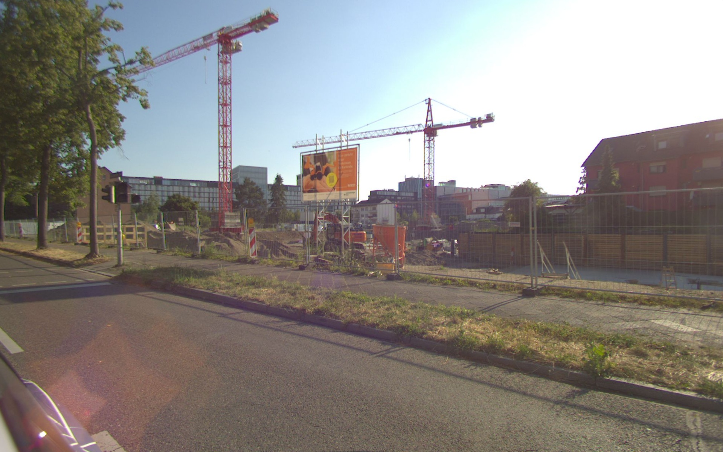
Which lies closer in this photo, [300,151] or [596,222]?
[300,151]

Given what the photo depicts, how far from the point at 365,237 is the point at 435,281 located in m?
34.5

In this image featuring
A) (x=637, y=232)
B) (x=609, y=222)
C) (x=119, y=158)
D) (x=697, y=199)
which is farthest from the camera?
(x=697, y=199)

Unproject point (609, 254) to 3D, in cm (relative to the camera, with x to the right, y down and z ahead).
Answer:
(2416, 271, 3580)

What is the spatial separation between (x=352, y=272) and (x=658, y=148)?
172ft

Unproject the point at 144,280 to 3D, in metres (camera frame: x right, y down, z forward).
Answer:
(-5.91, 1.51, 10.49)

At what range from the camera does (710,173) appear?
40.9 metres

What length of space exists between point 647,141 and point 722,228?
2148cm

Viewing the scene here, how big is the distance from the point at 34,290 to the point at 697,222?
46.4m

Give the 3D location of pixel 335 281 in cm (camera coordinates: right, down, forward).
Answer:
(-52, 140, 945)

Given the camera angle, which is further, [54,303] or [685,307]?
[54,303]

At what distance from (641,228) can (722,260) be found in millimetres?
6484

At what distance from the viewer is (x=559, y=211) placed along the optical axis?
4711cm

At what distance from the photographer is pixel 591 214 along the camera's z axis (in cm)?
4147

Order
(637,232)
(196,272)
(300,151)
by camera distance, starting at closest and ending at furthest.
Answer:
(196,272) < (300,151) < (637,232)

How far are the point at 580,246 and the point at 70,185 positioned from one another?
4200 centimetres

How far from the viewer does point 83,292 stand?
9207 millimetres

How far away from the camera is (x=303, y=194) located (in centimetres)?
1596

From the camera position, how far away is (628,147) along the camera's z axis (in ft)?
165

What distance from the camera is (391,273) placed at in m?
10.5

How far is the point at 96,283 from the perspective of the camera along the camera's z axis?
10.6 m

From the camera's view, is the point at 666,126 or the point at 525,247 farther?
the point at 666,126

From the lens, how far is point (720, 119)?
147 ft
